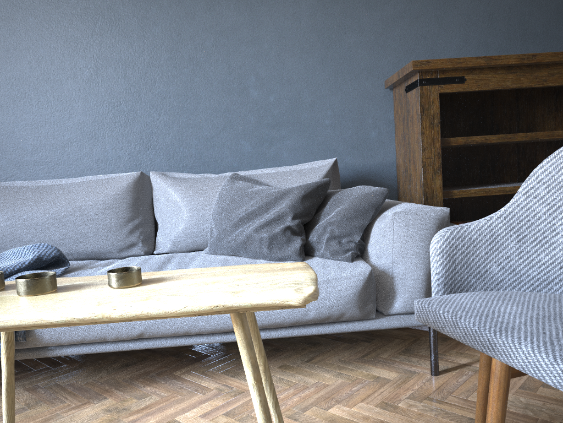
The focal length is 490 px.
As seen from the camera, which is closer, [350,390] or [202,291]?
[202,291]

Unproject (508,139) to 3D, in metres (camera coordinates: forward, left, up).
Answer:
(2.15, -1.00, 0.35)

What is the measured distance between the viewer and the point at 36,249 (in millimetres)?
1828

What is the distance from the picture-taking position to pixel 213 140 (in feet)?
8.15

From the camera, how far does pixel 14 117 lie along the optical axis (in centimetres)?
243

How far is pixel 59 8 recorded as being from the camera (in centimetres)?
239

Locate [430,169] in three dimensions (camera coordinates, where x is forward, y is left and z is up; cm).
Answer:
(212, -65, 21)

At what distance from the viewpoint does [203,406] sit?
5.25 feet

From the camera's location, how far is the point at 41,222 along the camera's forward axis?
6.85 feet

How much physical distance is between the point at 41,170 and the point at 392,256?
1.81 metres

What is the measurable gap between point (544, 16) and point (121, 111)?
7.25ft

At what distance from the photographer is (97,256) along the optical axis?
7.04 feet

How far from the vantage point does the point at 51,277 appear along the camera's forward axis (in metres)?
0.93

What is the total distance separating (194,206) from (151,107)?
674 mm

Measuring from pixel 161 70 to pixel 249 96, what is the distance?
1.49ft

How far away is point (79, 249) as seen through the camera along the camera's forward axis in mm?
2110

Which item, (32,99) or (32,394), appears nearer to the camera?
(32,394)

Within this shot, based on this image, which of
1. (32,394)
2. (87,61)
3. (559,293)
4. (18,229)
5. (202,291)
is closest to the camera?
(202,291)

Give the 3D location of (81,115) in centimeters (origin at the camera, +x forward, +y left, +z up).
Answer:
(244, 100, 52)

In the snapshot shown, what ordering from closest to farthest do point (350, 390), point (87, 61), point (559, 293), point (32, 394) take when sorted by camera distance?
point (559, 293)
point (350, 390)
point (32, 394)
point (87, 61)

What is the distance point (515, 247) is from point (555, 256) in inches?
3.6

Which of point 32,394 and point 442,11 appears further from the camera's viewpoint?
point 442,11

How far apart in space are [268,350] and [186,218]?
0.66 meters
